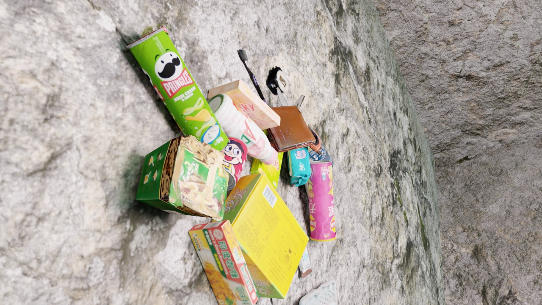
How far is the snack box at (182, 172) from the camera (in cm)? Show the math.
Edge pixels: (142, 167), (227, 182)
True size ≈ 13.8 cm
Size in the image = √((227 - 142)² + (182 - 167)²) = 86 px
Focal length ≈ 390 px
Depth = focal length · true size / size in the image = 390 · 13.8 / 86 = 62.6 cm
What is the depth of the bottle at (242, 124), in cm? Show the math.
Edge pixels: (211, 98), (274, 162)
True size ≈ 19.2 cm
Size in the image = √((274 - 211)² + (162 - 98)²) = 90 px
Depth = focal length · true size / size in the image = 390 · 19.2 / 90 = 83.2 cm
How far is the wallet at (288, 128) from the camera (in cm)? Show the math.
Edge pixels: (269, 138), (315, 138)
True size ≈ 11.0 cm
Size in the image = 315 - 269 = 46 px
Depth = focal length · true size / size in the image = 390 · 11.0 / 46 = 93.3 cm
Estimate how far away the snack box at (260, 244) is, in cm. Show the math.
Edge pixels: (239, 179), (290, 286)
True size ≈ 24.1 cm
Size in the image = √((290 - 239)² + (286 - 179)²) = 119 px
Depth = focal length · true size / size in the image = 390 · 24.1 / 119 = 79.0 cm
